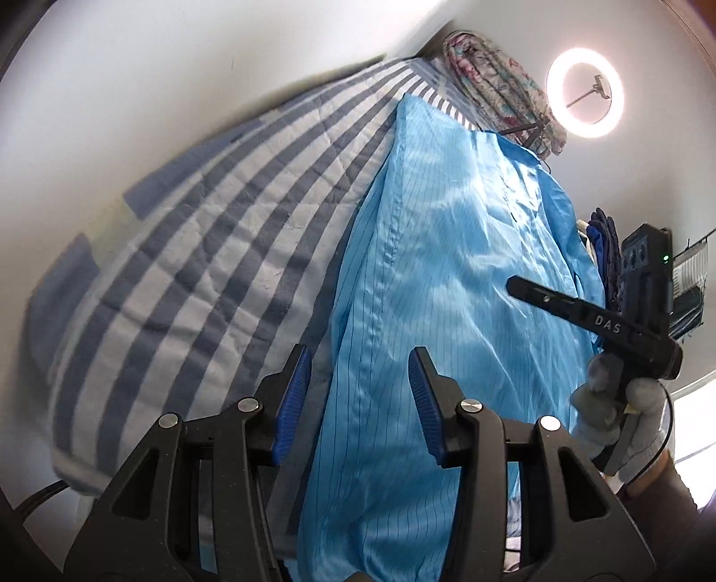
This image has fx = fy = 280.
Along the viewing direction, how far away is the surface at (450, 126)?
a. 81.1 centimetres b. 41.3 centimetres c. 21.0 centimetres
b
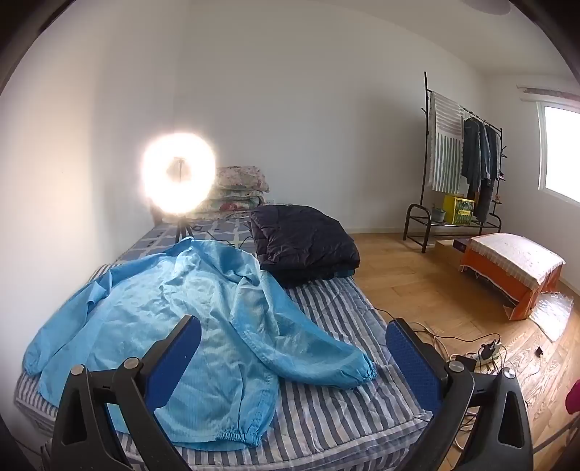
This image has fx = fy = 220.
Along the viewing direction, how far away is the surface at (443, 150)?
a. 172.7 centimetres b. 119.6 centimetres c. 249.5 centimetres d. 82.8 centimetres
a
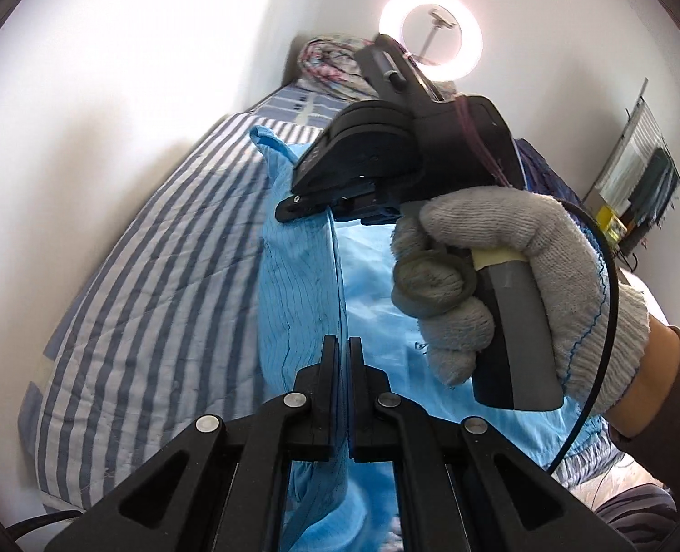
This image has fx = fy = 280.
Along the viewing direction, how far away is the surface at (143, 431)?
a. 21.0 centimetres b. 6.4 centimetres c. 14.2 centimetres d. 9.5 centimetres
c
